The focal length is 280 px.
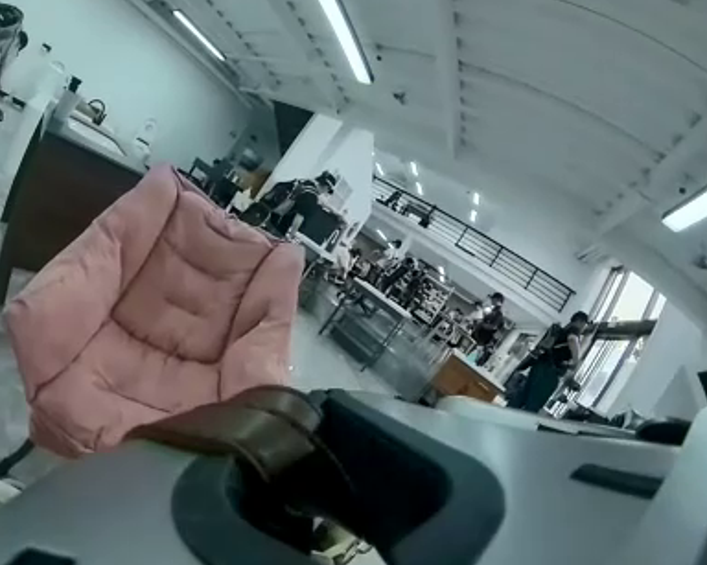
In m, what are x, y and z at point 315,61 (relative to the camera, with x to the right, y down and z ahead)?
(-0.424, -2.851, 2.930)

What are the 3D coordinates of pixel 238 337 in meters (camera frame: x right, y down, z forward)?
(-0.352, 0.176, 0.808)

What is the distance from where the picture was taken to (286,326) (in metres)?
0.828

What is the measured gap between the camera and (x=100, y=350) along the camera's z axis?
19.02 inches

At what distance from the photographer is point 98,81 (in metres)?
2.525

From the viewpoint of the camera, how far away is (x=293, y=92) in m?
3.914

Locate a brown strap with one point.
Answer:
(254, 424)

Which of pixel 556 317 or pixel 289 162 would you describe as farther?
pixel 556 317

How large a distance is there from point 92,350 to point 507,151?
140.34 inches

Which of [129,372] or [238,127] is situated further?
[238,127]

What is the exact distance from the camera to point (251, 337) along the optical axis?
776mm

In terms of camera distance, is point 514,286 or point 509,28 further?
point 514,286

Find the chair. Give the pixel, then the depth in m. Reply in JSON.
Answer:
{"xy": [164, 313], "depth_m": 0.716}

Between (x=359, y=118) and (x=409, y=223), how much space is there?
1.965m

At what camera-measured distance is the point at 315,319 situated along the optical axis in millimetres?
3438

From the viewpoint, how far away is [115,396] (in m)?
0.462

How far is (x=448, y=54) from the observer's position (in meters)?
1.766

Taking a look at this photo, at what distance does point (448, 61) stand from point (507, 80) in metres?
0.511

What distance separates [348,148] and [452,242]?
95.23 inches
